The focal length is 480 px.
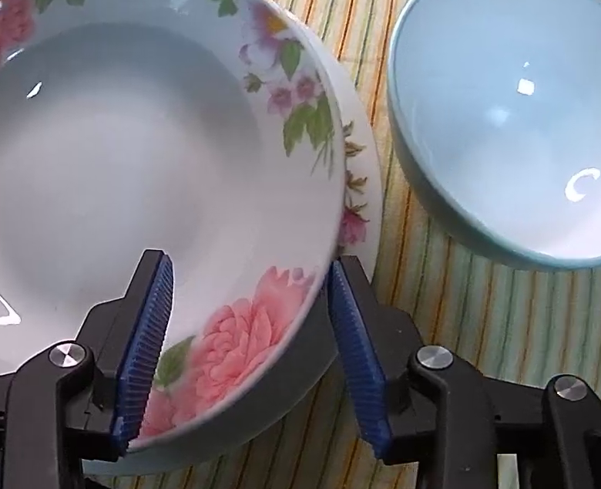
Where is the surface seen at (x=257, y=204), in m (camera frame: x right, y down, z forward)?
(-0.013, -0.012, 0.149)

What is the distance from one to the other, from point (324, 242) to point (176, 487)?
11.1 cm

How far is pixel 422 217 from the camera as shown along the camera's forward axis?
0.18m

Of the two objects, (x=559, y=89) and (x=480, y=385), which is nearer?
(x=480, y=385)

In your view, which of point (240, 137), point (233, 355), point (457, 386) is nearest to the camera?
point (457, 386)

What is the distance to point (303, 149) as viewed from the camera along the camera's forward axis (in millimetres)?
138

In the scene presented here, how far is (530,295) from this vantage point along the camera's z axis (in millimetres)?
169

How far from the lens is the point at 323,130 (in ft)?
0.44

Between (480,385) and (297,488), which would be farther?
(297,488)

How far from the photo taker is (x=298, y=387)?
14.0 centimetres

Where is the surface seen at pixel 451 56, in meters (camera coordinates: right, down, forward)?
(0.055, -0.063, 0.151)

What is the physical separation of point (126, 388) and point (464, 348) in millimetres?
127

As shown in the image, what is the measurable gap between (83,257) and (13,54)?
0.290 feet

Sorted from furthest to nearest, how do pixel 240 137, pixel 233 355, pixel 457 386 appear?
pixel 240 137 > pixel 233 355 > pixel 457 386

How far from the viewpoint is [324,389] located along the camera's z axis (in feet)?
0.54

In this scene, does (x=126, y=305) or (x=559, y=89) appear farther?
(x=559, y=89)

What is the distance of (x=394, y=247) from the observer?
0.569ft

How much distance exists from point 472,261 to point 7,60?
0.20 meters

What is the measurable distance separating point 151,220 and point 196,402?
0.232 feet

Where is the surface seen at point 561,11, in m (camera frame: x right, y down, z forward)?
(0.101, -0.079, 0.143)

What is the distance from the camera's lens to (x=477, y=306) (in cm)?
16.9

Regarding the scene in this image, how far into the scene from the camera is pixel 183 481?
0.520 feet

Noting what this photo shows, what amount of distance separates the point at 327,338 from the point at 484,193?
82 millimetres
